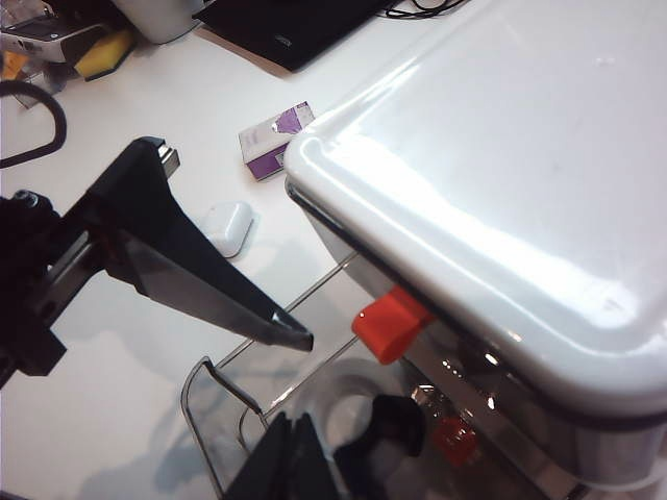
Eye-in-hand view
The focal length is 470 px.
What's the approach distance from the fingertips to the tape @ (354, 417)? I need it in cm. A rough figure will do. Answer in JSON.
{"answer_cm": 10}
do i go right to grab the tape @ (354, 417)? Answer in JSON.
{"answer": true}
